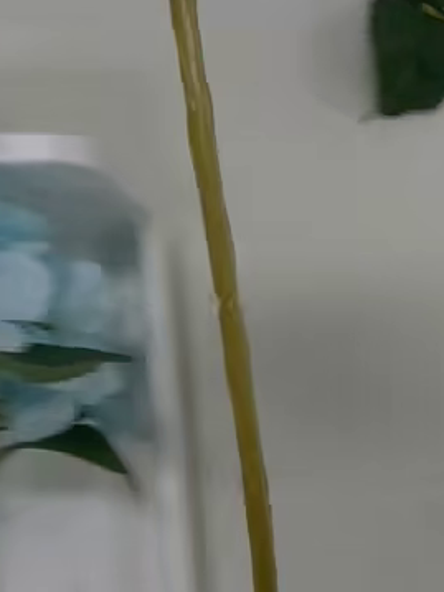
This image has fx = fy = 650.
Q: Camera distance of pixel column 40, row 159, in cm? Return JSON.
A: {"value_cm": 31.0}
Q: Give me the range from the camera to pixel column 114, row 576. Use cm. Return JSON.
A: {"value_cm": 39.8}
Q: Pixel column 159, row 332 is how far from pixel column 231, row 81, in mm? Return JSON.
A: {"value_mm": 180}
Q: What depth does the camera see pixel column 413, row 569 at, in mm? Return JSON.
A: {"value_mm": 413}
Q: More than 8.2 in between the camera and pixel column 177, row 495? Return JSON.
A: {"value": true}
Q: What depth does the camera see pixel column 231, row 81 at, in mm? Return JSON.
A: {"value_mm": 443}
